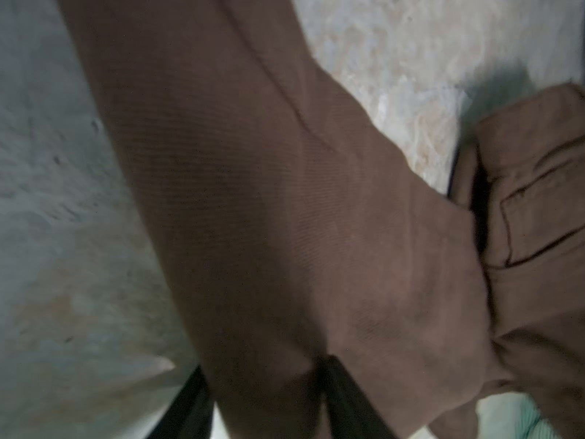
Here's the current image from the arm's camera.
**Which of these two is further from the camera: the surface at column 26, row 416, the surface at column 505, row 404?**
surface at column 505, row 404

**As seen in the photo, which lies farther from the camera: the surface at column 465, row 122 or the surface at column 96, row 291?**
surface at column 465, row 122

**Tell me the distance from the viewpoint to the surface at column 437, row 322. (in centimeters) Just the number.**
15.2

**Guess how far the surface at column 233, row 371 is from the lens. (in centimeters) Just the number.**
7.6

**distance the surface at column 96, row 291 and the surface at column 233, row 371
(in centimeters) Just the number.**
4.7

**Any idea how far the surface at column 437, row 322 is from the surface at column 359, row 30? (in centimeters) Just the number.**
15.0

